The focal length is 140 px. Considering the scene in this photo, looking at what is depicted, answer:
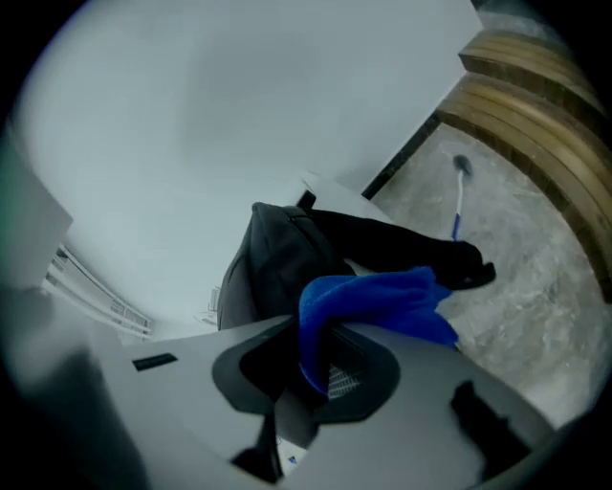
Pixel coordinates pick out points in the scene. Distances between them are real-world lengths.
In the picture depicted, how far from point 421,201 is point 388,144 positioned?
1.035ft

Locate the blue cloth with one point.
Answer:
[382, 301]

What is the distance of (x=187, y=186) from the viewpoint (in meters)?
0.528

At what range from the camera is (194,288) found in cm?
132.8

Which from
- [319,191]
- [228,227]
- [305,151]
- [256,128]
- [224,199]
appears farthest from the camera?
[228,227]

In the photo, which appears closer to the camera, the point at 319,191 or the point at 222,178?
the point at 319,191

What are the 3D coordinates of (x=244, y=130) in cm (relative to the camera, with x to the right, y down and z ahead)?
(-24.5, -42.9, 42.5)

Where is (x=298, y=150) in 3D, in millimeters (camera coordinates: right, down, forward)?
(-47, -395, 533)

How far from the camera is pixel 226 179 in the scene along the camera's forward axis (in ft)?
1.837

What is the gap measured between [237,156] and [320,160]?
354 millimetres

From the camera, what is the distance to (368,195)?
2.605 feet

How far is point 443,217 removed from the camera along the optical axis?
0.496 m

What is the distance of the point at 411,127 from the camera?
490 millimetres

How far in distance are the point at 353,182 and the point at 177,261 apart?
1.401 m

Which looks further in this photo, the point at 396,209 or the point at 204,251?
the point at 204,251

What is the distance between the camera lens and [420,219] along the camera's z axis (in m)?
0.587

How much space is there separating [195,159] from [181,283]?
4.587 feet

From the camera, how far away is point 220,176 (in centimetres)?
54.2
